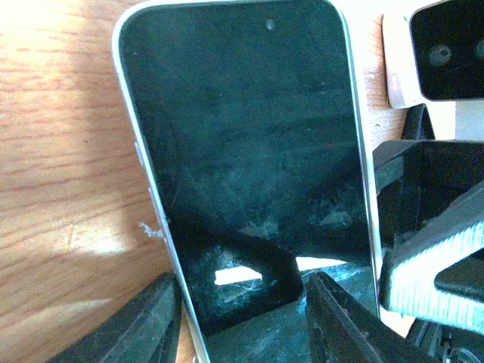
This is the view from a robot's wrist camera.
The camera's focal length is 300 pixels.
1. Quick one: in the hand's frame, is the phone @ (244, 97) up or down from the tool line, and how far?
Up: 58 mm
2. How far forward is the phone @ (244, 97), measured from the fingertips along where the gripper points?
14 mm
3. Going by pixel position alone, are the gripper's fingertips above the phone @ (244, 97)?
No
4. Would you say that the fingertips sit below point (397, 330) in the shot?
No
